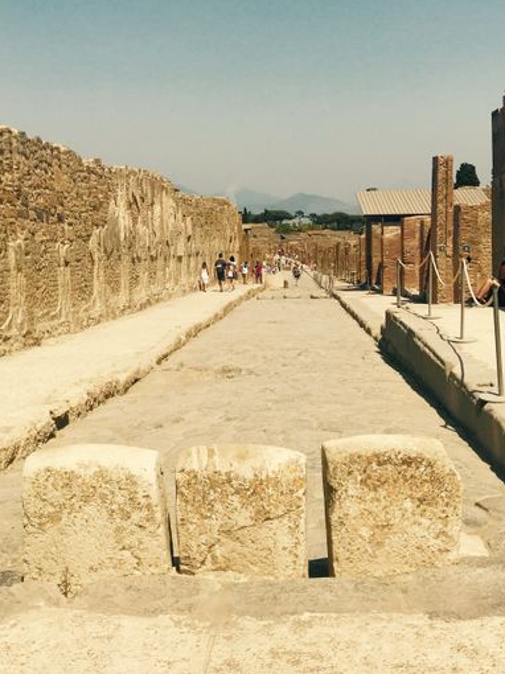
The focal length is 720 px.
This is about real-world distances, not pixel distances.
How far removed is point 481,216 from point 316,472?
14841 mm

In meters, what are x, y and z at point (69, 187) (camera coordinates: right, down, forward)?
(-3.08, -2.54, 12.27)

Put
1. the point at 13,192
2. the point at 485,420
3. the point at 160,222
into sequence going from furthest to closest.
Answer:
1. the point at 160,222
2. the point at 13,192
3. the point at 485,420

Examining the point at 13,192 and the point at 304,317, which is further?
the point at 304,317

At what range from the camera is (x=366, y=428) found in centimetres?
585

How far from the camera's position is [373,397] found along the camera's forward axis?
7202 millimetres

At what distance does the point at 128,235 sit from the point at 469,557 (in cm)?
1373

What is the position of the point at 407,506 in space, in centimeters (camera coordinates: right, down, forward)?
(60, 65, 281)

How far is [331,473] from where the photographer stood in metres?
2.85

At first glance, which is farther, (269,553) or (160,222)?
(160,222)

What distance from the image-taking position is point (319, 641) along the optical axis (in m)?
2.34

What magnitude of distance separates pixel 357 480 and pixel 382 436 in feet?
0.67

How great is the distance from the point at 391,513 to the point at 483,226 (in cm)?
1647

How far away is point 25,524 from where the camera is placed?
297 centimetres

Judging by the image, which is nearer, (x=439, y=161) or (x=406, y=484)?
(x=406, y=484)

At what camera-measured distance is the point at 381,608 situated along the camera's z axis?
8.34ft

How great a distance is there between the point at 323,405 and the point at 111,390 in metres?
2.19

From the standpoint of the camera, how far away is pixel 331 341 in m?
11.7

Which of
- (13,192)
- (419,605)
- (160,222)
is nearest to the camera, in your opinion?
(419,605)

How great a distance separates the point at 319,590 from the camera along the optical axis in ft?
8.82

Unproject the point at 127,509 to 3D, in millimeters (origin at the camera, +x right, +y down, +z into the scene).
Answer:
(-471, 651, 2861)

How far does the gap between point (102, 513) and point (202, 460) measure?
43cm

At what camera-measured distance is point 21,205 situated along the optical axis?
1035 centimetres
